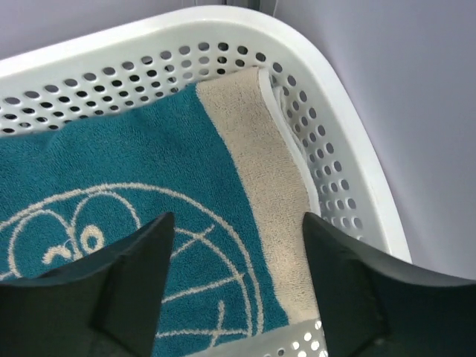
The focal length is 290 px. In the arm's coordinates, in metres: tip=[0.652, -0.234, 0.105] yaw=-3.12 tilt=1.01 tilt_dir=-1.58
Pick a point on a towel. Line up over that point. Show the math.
Towel: at (209, 154)
Going straight down, the gripper lands at: (235, 220)
Error right in the picture ≈ -0.017 m
Error up in the picture ≈ 0.045 m
Picture right, in the arm's axes = (cos(yaw), sin(yaw)) = (cos(-3.12), sin(-3.12)) = (-1.000, -0.022)
Picture up, in the arm's axes = (-sin(yaw), cos(yaw)) = (0.022, -1.000)
Move = error right × picture right + error up × picture up = -0.017 × (-1.000, -0.022) + 0.045 × (0.022, -1.000) = (0.018, -0.045) m
Goal = tip + move = (0.652, -0.234) + (0.018, -0.045) = (0.670, -0.279) m
Distance to move = √(0.018² + (-0.045)²) = 0.048 m
Lined up before moving (within 0.02 m)? 0.048 ≥ 0.02, so no
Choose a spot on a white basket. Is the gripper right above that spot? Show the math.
White basket: at (116, 70)
Going straight down, the gripper lands at: (235, 220)
Error right in the picture ≈ -0.068 m
Error up in the picture ≈ 0.085 m
Picture right, in the arm's axes = (cos(yaw), sin(yaw)) = (cos(-3.12), sin(-3.12)) = (-1.000, -0.022)
Picture up, in the arm's axes = (-sin(yaw), cos(yaw)) = (0.022, -1.000)
Move = error right × picture right + error up × picture up = -0.068 × (-1.000, -0.022) + 0.085 × (0.022, -1.000) = (0.070, -0.084) m
Goal = tip + move = (0.652, -0.234) + (0.070, -0.084) = (0.722, -0.318) m
Distance to move = √(0.070² + (-0.084)²) = 0.109 m
Lined up (within 0.02 m)? 0.109 ≥ 0.02, so no
